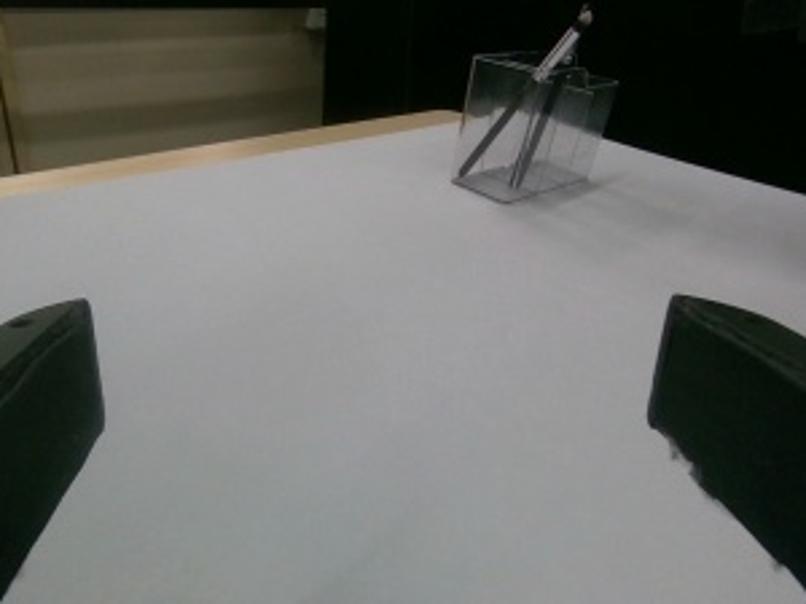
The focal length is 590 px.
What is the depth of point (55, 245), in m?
0.343
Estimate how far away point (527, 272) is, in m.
0.357
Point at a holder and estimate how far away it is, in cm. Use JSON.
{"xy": [533, 127], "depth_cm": 42.8}
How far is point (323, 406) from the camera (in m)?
0.242
